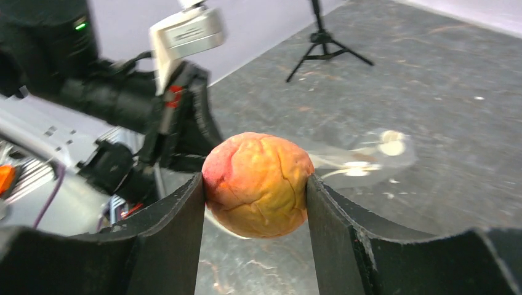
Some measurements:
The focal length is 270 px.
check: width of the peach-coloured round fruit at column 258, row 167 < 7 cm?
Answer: yes
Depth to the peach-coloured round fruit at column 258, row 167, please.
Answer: 5.1 in
